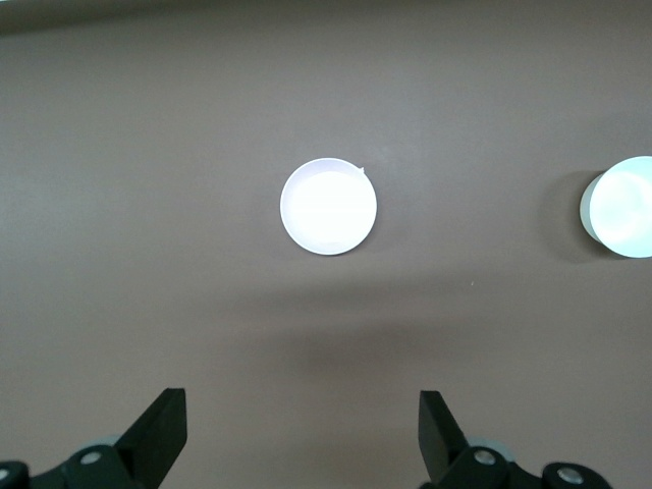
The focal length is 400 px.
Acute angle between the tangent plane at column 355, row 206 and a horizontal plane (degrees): 8°
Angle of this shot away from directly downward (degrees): 7°
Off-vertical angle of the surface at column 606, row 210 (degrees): 74°
